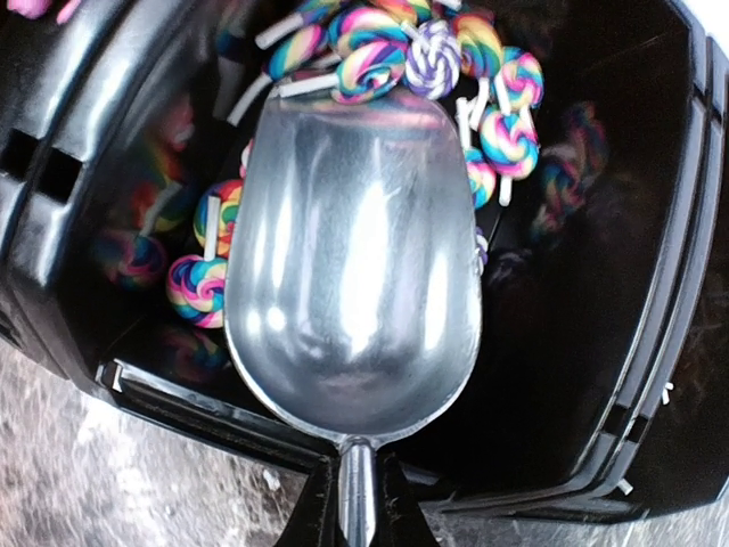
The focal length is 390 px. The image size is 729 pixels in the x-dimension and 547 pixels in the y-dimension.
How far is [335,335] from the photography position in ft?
0.286

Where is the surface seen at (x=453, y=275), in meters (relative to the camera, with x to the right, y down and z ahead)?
(0.024, 0.000, 0.093)

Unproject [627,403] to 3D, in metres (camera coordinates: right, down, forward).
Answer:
(0.063, 0.030, 0.071)

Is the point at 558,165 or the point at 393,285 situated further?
the point at 558,165

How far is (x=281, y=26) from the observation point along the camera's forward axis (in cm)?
9.4

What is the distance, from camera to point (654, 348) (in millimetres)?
70

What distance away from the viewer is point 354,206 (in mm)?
93

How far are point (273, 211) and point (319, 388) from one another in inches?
1.64

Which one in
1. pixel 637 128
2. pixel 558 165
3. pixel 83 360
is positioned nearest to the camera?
pixel 83 360

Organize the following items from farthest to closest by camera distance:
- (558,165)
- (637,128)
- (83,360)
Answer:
(558,165) → (637,128) → (83,360)

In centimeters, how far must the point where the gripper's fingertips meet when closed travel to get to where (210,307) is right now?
6.0

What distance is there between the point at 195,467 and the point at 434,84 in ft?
0.490

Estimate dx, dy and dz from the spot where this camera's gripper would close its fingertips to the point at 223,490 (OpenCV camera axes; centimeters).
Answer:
(-4.6, 2.5, 2.5)

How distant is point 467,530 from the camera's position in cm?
14.3

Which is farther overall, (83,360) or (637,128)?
(637,128)

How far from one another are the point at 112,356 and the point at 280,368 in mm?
40

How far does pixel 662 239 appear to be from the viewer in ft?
0.240

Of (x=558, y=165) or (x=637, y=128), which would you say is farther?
(x=558, y=165)

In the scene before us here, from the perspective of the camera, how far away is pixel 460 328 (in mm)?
90

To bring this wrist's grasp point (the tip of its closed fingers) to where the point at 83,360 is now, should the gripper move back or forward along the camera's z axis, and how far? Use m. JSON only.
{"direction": "back", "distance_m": 0.029}

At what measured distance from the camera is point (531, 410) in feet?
0.311

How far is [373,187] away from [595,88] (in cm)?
9.3

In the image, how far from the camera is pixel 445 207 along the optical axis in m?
0.097

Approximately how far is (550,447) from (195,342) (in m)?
0.097

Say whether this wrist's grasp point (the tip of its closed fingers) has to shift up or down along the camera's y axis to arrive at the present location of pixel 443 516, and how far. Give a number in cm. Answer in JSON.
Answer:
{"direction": "down", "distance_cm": 5.1}

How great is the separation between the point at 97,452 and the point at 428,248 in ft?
0.424

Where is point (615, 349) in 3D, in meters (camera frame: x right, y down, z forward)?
(0.062, 0.018, 0.077)
